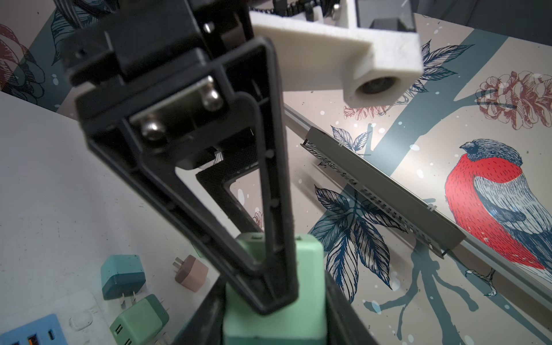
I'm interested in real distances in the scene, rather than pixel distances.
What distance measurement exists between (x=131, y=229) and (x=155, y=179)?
376 millimetres

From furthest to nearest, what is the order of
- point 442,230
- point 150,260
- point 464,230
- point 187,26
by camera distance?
point 464,230, point 442,230, point 150,260, point 187,26

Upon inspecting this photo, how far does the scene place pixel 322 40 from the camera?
0.266ft

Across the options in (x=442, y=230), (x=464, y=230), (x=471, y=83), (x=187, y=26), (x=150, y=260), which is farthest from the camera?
(x=471, y=83)

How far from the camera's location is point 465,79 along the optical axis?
0.576m

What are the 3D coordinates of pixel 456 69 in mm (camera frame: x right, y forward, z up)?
(556, 592, 287)

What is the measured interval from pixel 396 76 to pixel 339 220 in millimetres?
575

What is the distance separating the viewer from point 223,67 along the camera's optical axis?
0.198 ft

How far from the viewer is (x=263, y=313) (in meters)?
0.066

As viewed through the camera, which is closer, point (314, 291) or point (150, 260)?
point (314, 291)

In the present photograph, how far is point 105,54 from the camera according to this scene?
0.060 m

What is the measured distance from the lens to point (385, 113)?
2.111 ft

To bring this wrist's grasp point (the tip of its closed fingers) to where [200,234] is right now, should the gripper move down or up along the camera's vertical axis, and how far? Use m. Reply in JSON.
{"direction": "up", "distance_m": 0.029}

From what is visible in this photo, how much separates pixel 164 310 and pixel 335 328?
27.6 cm

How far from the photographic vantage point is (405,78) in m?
0.098

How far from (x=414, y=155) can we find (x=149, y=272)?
2.297 feet

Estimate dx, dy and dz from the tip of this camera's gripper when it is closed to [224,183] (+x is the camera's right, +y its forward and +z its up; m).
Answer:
(-0.033, 0.035, 0.042)

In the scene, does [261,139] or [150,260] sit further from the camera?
[150,260]

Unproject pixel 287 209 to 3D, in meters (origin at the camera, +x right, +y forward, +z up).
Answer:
(0.004, 0.066, -0.013)

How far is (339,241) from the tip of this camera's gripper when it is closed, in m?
0.568

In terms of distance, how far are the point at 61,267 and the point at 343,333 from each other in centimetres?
33.8

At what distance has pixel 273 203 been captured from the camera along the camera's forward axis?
6.7 centimetres

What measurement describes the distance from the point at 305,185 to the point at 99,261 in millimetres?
555

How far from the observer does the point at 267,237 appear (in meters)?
0.067

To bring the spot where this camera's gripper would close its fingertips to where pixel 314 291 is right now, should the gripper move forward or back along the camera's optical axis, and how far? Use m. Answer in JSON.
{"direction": "back", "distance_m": 0.018}

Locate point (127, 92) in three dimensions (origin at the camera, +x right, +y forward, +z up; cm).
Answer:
(-4.6, 6.0, 2.3)

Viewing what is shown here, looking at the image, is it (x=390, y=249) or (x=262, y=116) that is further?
(x=390, y=249)
